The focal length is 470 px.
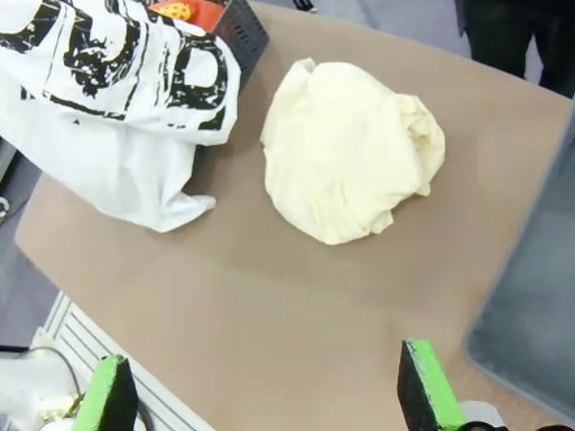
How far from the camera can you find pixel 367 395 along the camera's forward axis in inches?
20.81

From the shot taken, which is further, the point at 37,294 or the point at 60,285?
the point at 37,294

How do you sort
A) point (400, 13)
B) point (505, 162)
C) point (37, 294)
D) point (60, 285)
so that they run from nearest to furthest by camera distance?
point (505, 162), point (60, 285), point (400, 13), point (37, 294)

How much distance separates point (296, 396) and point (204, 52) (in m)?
0.441

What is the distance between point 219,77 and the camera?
583 mm

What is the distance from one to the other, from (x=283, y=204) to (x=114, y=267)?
31.4 centimetres

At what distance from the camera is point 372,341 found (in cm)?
54.3

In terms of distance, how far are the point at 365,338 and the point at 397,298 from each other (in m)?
0.061

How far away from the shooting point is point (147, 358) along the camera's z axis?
660 millimetres

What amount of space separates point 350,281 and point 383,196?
0.379 ft

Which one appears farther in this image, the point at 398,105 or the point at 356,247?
the point at 356,247

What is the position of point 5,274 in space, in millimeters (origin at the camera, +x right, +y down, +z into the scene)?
(-1444, 290, 2123)

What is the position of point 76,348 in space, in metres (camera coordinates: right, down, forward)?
(-0.442, 0.273, 0.899)

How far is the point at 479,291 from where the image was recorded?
0.508 meters

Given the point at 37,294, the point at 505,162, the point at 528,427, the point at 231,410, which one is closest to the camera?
the point at 528,427

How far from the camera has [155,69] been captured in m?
0.505

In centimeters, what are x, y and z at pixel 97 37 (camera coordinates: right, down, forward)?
(-19.4, -18.4, 43.8)

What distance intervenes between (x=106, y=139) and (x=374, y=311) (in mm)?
376

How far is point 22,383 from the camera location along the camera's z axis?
77.4cm

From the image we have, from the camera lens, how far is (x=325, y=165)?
1.855ft

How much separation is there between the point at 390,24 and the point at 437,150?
1.280 metres

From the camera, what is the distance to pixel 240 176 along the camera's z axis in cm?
67.0

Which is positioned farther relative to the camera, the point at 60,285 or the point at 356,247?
the point at 60,285
